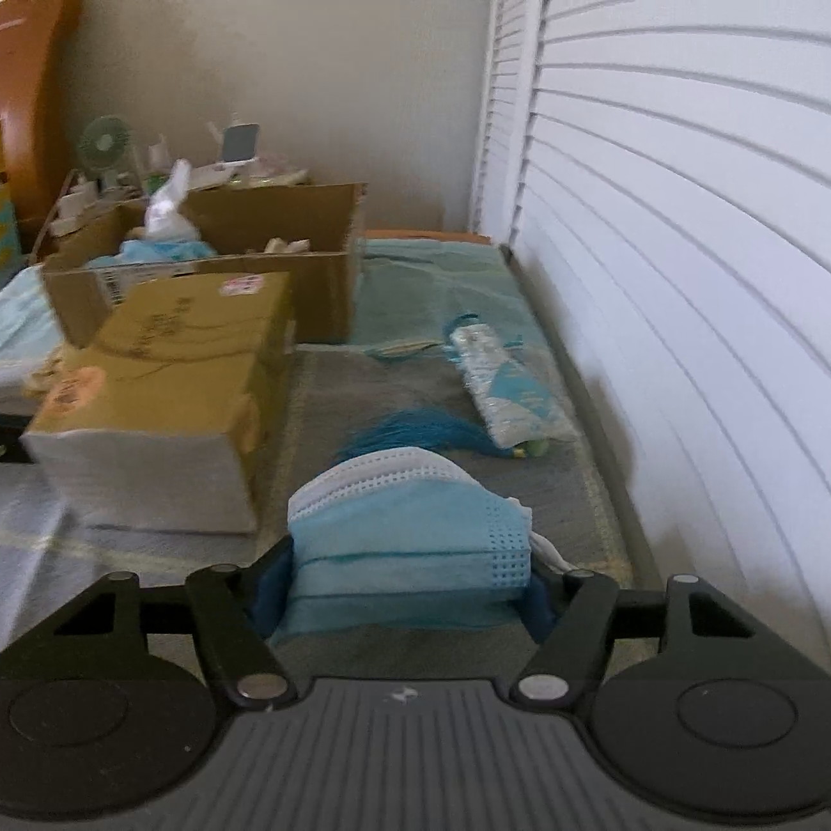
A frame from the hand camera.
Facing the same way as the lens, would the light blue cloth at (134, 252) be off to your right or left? left
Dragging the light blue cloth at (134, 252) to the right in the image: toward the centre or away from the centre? toward the centre
